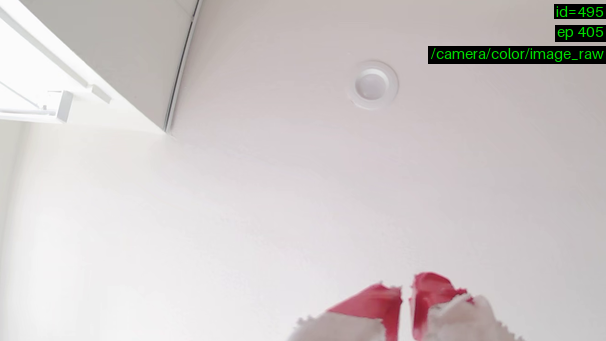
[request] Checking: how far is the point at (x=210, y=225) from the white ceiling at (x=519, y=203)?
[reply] 0.75 metres
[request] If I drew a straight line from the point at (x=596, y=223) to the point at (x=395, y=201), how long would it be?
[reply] 0.50 metres
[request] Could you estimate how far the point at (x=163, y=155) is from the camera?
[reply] 1.47 metres
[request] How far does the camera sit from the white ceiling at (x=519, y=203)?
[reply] 1.27 metres
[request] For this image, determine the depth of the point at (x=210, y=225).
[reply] 1.40 metres
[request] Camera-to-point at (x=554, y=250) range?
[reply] 1.24 metres
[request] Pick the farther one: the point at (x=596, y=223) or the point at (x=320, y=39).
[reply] the point at (x=320, y=39)
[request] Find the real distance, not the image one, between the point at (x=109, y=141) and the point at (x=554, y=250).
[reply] 1.20 metres
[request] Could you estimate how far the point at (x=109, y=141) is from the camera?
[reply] 1.51 metres
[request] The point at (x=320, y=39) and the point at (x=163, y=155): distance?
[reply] 0.51 metres
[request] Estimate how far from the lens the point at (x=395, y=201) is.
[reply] 1.33 metres
